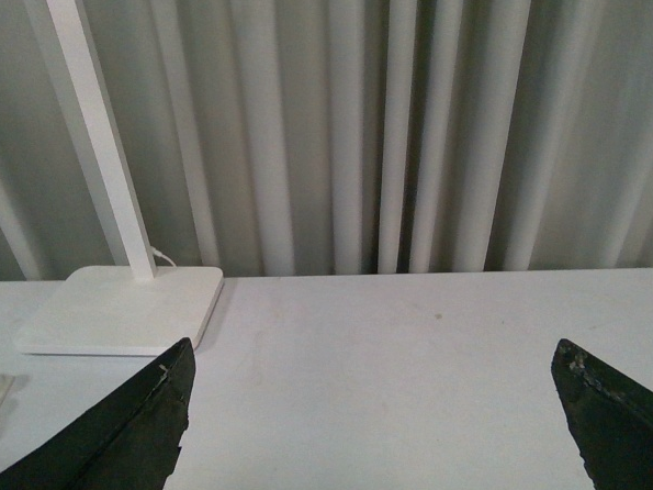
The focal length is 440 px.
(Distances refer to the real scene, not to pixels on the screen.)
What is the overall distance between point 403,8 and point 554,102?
8.45 inches

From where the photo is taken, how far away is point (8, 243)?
662 mm

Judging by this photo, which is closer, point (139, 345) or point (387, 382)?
point (387, 382)

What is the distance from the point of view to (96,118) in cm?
46.3

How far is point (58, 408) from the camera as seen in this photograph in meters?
0.427

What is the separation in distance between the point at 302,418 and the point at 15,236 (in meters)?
0.526

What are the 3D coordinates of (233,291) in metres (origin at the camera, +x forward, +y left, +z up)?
(0.612, 0.130, -0.065)

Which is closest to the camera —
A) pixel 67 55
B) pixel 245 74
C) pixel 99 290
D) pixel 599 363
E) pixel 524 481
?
pixel 599 363

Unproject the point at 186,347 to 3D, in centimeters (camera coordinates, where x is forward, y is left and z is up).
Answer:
(9.5, 3.1, -2.2)

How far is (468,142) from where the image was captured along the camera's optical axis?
0.566 metres

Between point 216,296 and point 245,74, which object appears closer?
point 245,74

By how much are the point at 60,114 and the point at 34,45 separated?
8.3cm

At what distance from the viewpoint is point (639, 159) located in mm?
568

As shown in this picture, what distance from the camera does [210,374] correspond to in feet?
1.521

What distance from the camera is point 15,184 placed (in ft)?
2.044

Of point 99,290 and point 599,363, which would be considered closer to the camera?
point 599,363

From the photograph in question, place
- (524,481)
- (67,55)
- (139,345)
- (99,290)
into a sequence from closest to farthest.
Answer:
(524,481)
(67,55)
(139,345)
(99,290)

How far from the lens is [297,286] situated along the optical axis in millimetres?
620

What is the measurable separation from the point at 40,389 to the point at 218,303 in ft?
0.710

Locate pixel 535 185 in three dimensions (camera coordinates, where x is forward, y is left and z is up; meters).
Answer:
(0.574, -0.276, 0.079)

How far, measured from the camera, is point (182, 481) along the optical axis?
35.4 cm

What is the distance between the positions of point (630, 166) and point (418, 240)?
297mm

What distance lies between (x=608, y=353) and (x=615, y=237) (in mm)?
226
